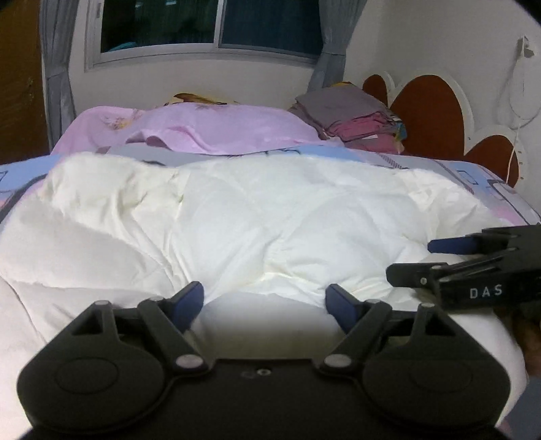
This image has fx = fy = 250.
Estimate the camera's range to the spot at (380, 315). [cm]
8.3

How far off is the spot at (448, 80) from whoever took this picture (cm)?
93.4

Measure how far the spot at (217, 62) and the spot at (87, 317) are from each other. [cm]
173.1

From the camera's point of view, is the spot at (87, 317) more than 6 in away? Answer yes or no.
No

